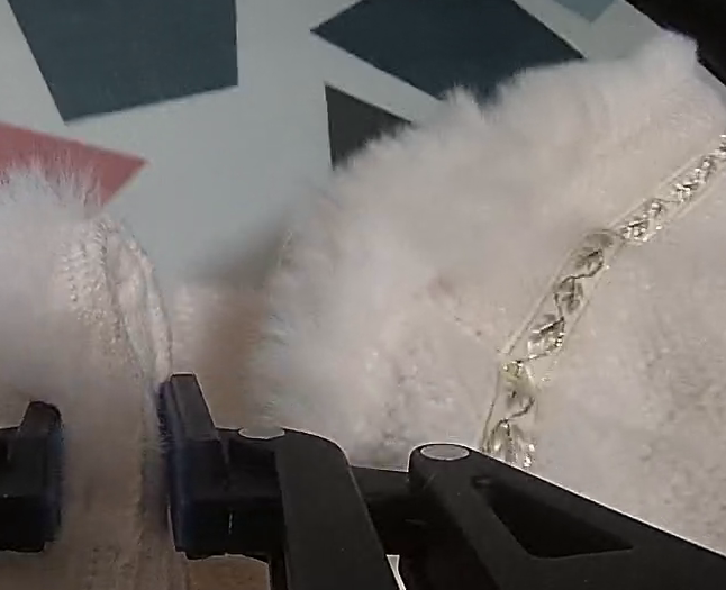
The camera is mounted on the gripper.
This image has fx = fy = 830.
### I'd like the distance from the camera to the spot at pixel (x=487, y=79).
30.3 cm.

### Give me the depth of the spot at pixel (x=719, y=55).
34.5 cm.

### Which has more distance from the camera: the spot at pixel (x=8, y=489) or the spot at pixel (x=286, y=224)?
The spot at pixel (x=286, y=224).

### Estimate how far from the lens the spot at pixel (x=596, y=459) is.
13.8 cm.

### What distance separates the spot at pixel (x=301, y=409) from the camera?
13.7 cm.

